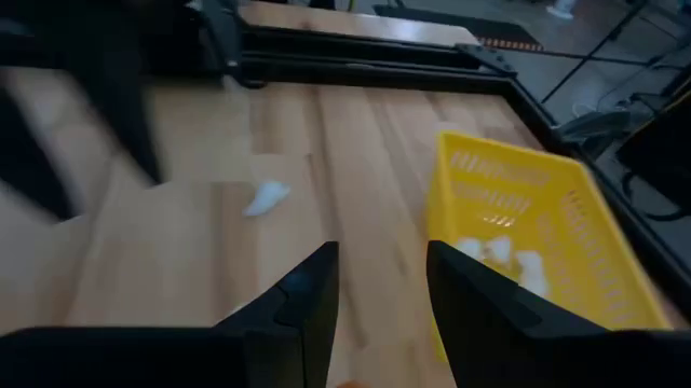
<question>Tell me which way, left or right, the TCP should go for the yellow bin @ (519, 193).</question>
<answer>Confirmed: right.</answer>
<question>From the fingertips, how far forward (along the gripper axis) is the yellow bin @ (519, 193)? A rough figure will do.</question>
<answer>Close to 156 millimeters.</answer>
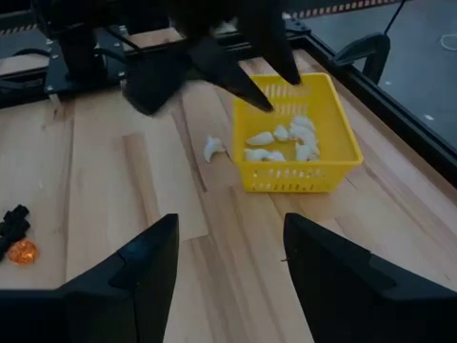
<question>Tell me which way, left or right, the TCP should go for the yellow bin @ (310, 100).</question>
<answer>Confirmed: right.</answer>
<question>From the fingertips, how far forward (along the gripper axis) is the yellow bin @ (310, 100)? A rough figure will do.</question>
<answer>Close to 290 millimeters.</answer>
